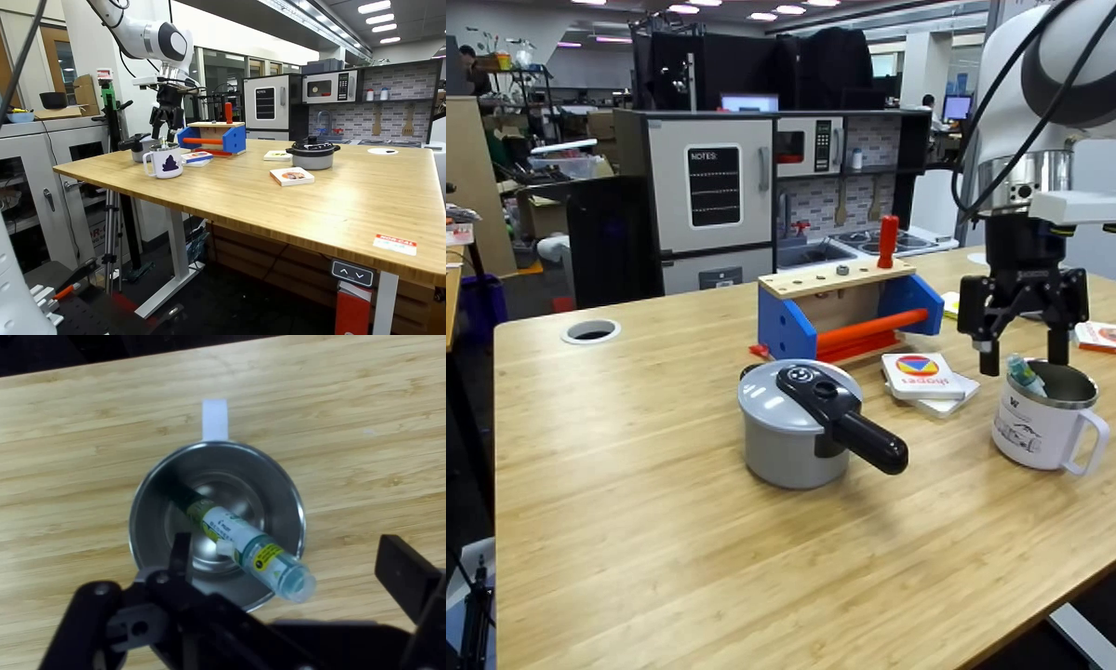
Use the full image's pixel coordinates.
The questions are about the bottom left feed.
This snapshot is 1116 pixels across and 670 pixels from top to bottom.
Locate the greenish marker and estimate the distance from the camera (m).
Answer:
[242, 537], 0.170 m

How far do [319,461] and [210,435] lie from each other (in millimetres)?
118

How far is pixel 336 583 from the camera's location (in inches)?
10.38

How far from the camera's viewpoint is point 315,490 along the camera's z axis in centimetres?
26.5

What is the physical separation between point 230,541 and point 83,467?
0.148m

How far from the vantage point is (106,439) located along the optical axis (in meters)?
0.261

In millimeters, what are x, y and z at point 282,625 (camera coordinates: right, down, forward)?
(16, 34, 94)

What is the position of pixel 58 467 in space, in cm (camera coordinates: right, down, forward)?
(-12.5, -2.6, 25.9)

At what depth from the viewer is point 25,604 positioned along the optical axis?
0.839 ft

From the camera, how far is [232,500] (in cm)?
24.6

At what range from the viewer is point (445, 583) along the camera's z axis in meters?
0.113

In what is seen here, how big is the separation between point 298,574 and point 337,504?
137mm

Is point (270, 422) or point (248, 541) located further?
point (270, 422)

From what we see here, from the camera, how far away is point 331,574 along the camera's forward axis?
10.38 inches

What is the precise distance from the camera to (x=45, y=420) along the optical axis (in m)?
0.260

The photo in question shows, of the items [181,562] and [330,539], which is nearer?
[181,562]

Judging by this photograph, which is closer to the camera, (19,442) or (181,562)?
(181,562)

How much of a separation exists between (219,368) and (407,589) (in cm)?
20.5
